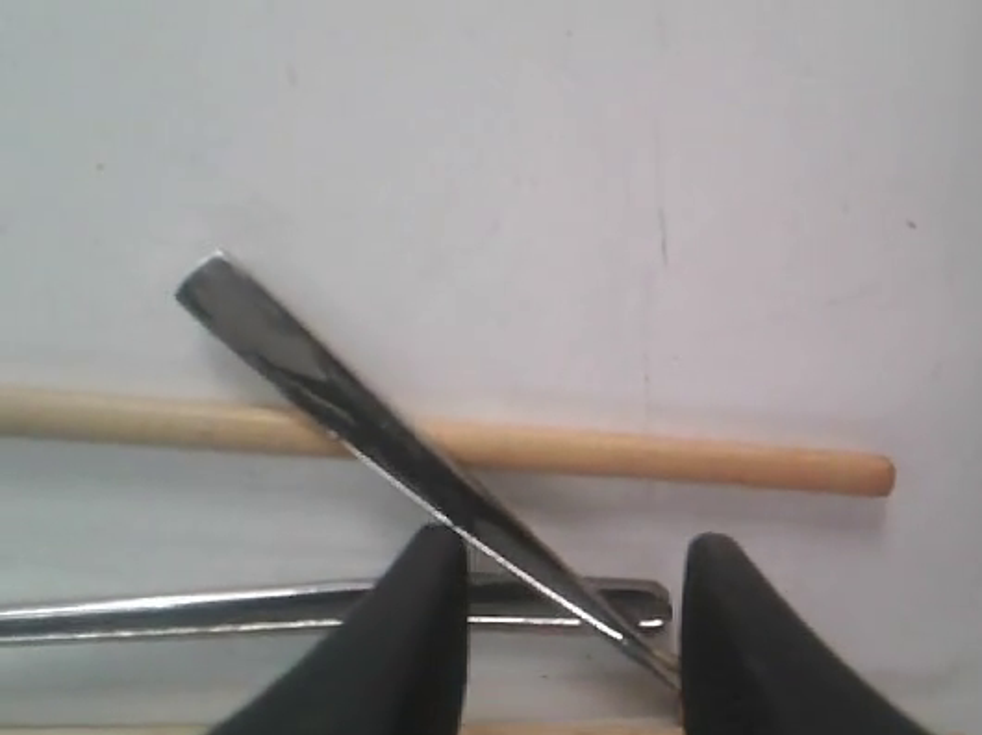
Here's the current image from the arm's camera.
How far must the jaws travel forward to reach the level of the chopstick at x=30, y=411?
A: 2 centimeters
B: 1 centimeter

A

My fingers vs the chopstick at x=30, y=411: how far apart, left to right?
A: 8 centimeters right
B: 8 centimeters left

B

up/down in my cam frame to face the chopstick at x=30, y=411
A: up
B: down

A

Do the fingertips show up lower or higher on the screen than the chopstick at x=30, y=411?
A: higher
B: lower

B

